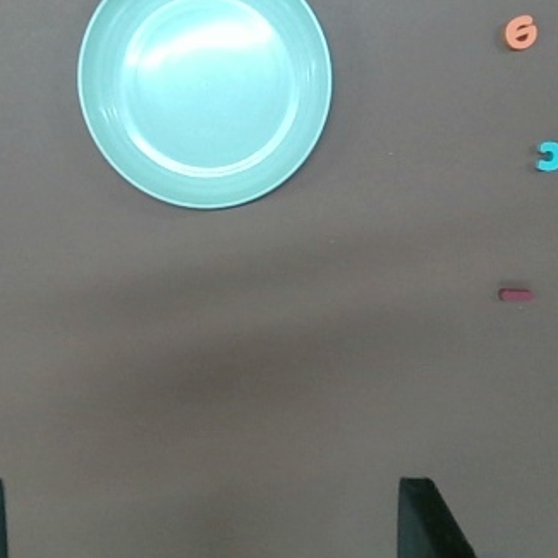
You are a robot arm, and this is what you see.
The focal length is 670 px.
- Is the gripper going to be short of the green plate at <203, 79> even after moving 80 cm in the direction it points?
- no
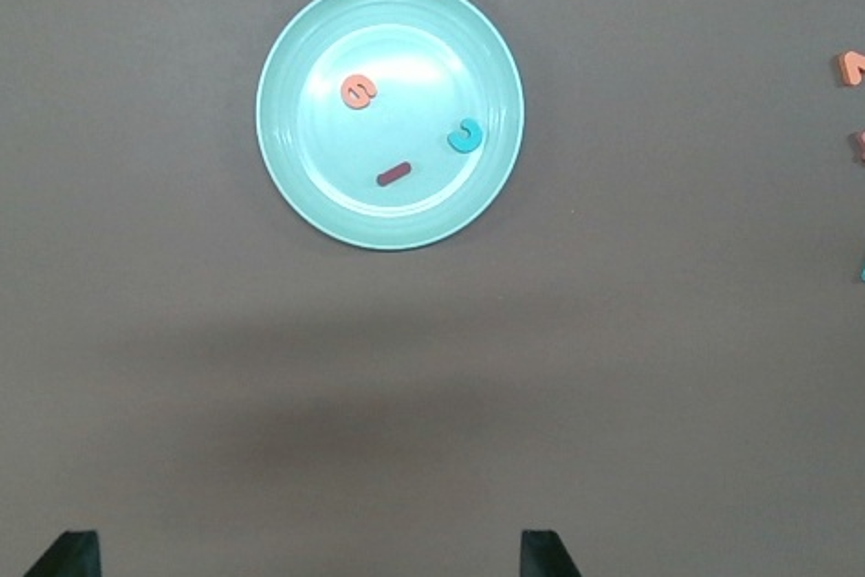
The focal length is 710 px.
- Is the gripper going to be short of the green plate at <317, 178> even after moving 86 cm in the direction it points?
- no
